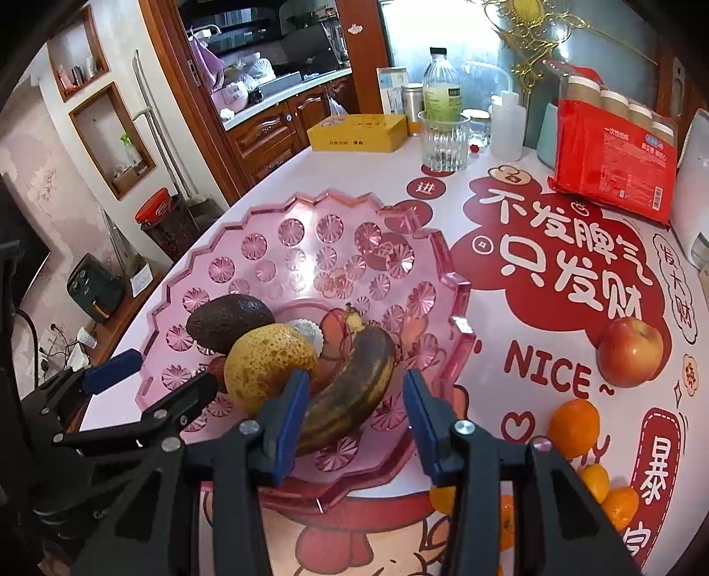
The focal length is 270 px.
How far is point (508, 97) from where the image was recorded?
0.292m

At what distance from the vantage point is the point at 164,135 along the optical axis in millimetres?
856

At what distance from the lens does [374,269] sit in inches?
9.52

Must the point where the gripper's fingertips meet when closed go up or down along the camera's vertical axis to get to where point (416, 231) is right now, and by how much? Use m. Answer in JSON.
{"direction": "up", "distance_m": 0.095}

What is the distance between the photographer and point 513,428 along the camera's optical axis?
0.551ft

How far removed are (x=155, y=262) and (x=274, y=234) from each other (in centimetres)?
134.4

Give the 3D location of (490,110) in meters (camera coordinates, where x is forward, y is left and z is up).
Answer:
(0.344, -0.239, 0.344)

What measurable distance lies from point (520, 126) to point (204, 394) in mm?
539

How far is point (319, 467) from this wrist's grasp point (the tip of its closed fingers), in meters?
0.061

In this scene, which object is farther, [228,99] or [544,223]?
[228,99]

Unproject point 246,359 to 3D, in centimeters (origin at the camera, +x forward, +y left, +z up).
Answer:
(16.4, 7.1, -3.5)

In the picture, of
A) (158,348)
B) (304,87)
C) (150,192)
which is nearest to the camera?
(158,348)

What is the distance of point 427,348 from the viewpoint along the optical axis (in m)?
0.167

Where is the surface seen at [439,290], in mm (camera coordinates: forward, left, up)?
(181, -58, 10)

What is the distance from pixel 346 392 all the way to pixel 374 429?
0.027m

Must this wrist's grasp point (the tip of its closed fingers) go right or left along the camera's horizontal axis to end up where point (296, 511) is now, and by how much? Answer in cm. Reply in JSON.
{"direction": "left", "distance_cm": 3.1}

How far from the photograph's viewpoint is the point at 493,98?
0.336m

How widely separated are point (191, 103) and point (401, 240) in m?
1.106

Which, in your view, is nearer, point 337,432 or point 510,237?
point 337,432

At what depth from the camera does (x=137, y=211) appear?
3.290 ft

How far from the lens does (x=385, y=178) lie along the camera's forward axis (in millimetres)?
382

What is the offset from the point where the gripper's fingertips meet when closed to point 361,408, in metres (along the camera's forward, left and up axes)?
(0.019, -0.002, -0.023)

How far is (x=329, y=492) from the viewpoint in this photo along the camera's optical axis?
11.1cm

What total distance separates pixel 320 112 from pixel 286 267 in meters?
1.639

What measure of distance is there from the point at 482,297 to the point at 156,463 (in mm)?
264

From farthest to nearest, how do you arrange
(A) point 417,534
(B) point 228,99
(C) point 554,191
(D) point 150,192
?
(D) point 150,192
(B) point 228,99
(C) point 554,191
(A) point 417,534
